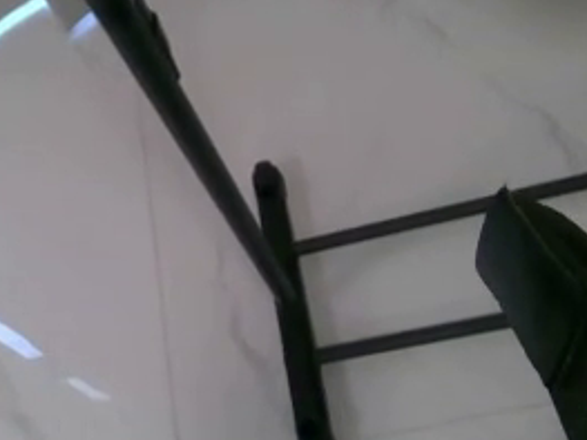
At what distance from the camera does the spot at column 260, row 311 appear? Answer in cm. 91.4
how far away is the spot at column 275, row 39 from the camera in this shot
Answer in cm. 111.1
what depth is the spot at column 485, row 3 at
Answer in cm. 106.7
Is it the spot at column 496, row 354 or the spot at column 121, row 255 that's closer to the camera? spot at column 496, row 354
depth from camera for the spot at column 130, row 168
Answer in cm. 104.9
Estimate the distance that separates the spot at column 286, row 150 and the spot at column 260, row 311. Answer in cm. 23.4
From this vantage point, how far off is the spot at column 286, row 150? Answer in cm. 101.7
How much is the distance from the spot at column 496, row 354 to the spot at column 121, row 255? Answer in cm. 48.1
